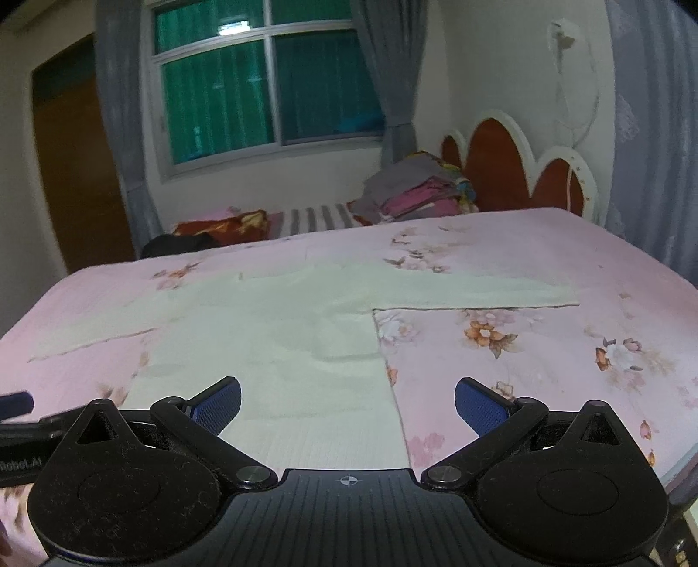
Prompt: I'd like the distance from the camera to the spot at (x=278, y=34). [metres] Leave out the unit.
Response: 1.49

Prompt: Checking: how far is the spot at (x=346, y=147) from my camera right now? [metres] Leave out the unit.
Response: 1.90

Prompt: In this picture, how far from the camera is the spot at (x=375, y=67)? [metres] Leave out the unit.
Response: 1.58

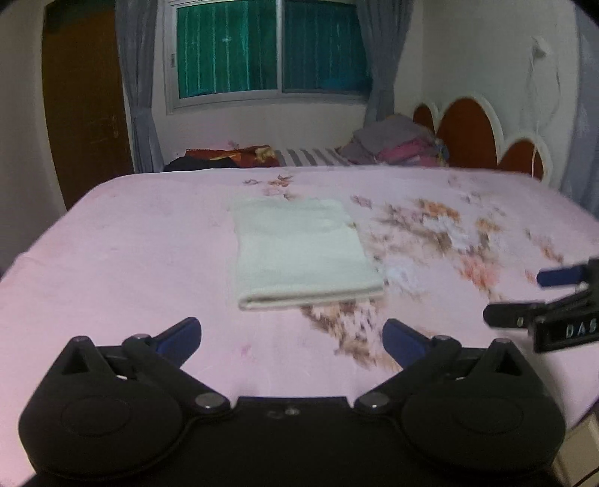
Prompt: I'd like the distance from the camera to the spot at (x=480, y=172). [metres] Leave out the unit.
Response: 0.82

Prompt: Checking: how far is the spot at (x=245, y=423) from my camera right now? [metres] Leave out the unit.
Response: 0.05

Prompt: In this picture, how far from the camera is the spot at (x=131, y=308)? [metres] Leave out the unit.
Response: 0.30

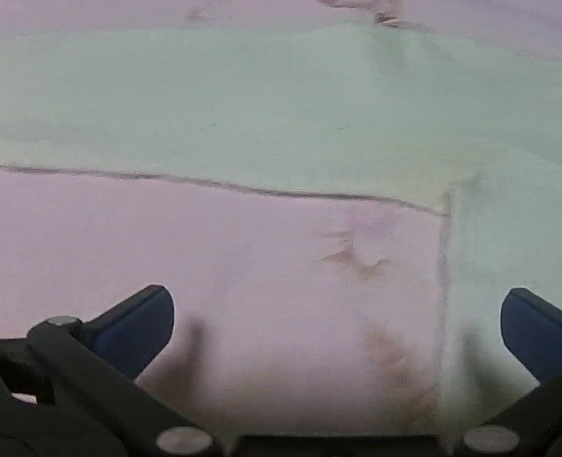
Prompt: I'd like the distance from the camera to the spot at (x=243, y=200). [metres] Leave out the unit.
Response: 0.22

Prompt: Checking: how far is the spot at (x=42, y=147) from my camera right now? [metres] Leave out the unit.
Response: 0.23

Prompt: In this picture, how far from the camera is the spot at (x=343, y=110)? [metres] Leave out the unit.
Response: 0.26

